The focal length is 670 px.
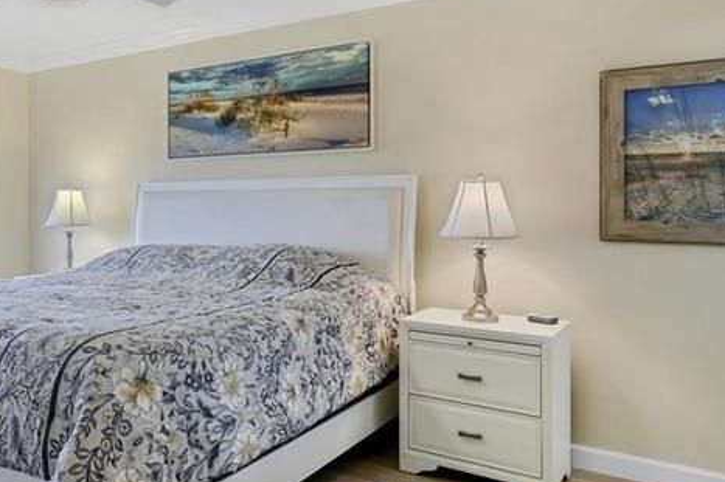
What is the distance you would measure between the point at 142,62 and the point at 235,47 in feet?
2.69

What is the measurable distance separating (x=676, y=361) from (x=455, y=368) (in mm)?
940

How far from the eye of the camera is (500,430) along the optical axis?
303 cm

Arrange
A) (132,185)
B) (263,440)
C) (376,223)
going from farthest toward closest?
(132,185)
(376,223)
(263,440)

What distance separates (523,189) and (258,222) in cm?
148

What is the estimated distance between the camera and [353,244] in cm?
366

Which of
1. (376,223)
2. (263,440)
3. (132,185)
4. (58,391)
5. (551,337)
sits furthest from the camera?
(132,185)

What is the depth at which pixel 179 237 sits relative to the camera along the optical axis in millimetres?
4178

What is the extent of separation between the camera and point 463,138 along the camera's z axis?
3.56 meters

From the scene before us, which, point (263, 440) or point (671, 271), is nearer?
point (263, 440)

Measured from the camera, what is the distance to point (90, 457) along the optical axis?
1.72m

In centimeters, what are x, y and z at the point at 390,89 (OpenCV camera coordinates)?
(12, -85, 372)

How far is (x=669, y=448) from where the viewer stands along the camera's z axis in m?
3.27

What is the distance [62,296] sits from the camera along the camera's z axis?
2766 mm

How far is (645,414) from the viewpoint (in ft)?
10.8

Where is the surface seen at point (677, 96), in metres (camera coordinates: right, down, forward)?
(1.30, -0.64, 3.13)

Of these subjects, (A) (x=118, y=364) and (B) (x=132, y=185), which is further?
(B) (x=132, y=185)

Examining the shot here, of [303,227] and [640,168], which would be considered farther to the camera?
[303,227]

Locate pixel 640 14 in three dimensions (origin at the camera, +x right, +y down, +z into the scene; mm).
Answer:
(1197, -1028, 3194)

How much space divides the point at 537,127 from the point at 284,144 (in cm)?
144

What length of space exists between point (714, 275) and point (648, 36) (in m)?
1.07

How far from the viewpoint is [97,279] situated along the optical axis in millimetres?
3343

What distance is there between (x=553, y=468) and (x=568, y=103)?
162cm
